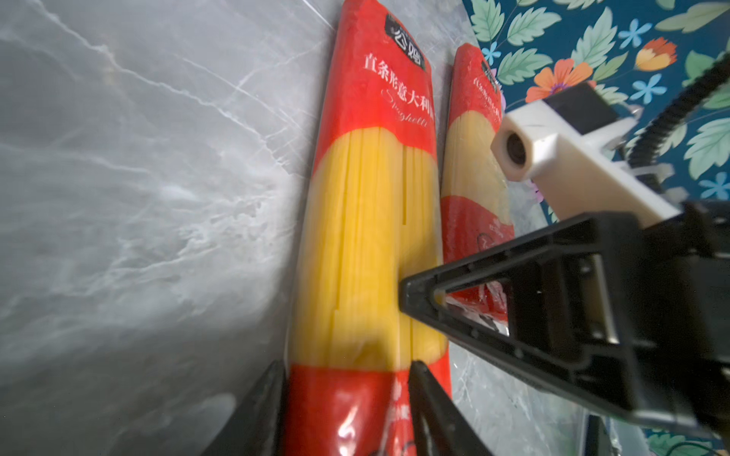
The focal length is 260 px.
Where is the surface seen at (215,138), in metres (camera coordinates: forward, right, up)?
(0.106, -0.057, 0.036)

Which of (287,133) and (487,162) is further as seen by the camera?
(487,162)

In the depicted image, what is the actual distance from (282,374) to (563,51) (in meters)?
0.574

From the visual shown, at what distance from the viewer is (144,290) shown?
80 millimetres

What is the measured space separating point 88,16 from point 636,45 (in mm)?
581

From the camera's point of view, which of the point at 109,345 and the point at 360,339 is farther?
the point at 360,339

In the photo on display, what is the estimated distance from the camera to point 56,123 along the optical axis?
77mm

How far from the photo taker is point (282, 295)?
108 mm

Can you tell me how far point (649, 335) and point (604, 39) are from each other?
0.501 metres

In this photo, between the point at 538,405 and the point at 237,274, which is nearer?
the point at 237,274

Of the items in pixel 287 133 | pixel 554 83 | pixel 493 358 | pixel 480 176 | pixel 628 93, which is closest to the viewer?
pixel 493 358

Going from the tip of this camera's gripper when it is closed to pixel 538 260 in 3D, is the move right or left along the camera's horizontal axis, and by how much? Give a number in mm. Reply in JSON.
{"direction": "right", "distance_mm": 79}

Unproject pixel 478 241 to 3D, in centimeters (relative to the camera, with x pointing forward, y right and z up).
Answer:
(18.5, 9.3, -0.7)

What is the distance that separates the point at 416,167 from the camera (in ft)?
0.481

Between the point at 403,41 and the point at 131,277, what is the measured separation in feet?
0.629

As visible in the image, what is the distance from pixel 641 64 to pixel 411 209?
0.481 meters

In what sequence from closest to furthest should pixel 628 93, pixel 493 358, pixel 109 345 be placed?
pixel 109 345
pixel 493 358
pixel 628 93

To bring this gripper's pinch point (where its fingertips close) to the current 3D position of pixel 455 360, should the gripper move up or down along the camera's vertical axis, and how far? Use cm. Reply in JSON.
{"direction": "down", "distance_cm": 3.1}

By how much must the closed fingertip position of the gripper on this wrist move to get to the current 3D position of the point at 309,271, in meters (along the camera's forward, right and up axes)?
(0.009, -0.016, 0.036)

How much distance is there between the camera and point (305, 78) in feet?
0.486

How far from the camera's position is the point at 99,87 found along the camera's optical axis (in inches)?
3.38

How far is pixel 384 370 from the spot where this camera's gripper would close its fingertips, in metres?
0.015

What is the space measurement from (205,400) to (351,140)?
11.2 cm

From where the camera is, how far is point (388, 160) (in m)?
0.131

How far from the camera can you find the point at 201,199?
9.7cm

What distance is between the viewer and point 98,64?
0.286ft

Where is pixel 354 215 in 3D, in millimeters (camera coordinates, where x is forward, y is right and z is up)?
(112, 2, 6)
